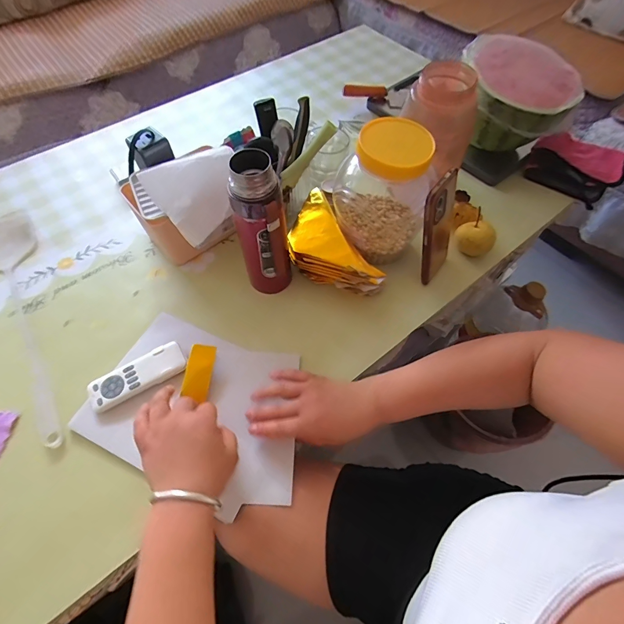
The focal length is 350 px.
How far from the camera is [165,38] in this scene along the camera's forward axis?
1.079 meters

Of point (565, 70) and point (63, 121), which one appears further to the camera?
point (63, 121)

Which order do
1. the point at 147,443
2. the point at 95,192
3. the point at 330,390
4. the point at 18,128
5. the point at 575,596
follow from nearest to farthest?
the point at 575,596 < the point at 147,443 < the point at 330,390 < the point at 95,192 < the point at 18,128

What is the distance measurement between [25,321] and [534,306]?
924 mm

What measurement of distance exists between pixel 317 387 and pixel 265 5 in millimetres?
1336

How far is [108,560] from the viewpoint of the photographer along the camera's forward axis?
38.1 centimetres

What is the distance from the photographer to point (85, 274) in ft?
1.873

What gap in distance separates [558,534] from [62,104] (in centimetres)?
140.4

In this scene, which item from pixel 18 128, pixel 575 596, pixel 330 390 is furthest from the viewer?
pixel 18 128

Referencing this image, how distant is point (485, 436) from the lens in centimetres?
66.5

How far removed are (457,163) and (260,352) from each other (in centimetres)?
44.3

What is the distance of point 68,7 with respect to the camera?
1.187m

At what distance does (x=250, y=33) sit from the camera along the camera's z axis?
3.914ft

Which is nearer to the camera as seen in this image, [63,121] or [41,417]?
[41,417]

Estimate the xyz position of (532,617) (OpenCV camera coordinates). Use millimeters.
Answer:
(143, 198, 225)

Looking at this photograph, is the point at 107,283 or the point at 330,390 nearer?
the point at 330,390

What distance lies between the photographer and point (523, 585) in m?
0.242

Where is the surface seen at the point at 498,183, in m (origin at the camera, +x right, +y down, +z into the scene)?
(0.358, -0.247, 0.668)

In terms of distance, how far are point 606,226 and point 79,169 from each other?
130.2 centimetres

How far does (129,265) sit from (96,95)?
2.696ft

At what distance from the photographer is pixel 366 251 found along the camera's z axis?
54.3 cm

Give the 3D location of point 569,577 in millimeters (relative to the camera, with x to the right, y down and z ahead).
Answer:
(164, 169, 221)

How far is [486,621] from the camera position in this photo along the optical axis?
0.247m
